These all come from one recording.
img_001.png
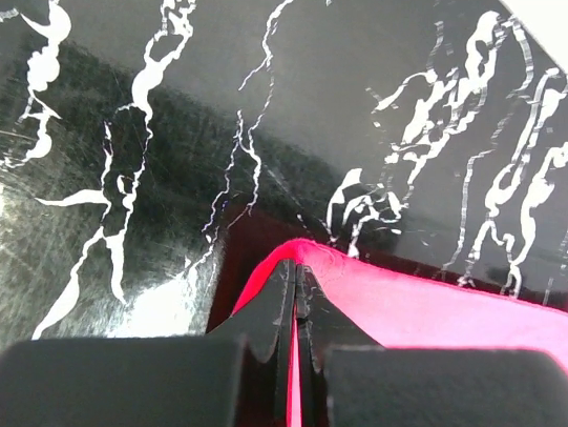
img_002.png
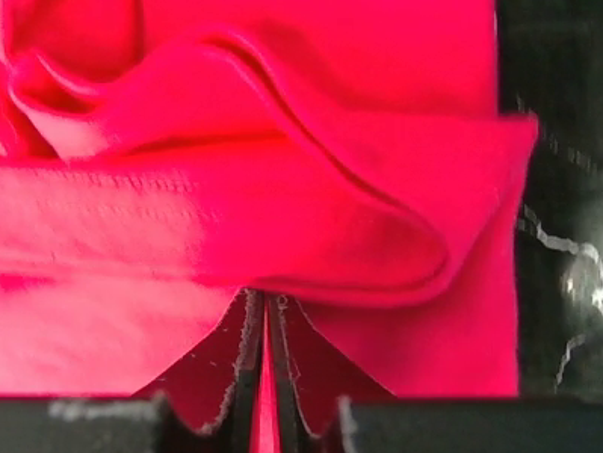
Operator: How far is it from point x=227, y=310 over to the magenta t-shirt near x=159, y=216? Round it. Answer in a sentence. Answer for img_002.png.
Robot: The distance is about 1 inch.
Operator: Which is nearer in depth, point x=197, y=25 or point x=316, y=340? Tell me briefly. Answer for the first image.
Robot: Looks like point x=316, y=340.
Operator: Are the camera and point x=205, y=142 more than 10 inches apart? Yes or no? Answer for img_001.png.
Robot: no
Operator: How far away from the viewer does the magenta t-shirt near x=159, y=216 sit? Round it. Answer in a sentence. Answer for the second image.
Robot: It's 5 inches away.
